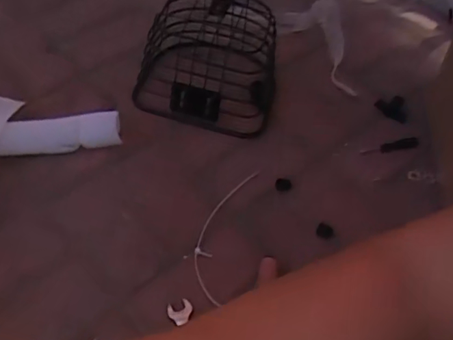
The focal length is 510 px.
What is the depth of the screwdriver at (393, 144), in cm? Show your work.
Edges: (360, 151), (419, 143)
True span across the line of sight ≈ 9.9 cm
Span in the image = √((419 - 360)² + (151 - 143)²) = 60 px
Depth = focal length × true span / span in the image = 510 × 9.9 / 60 = 84.2 cm
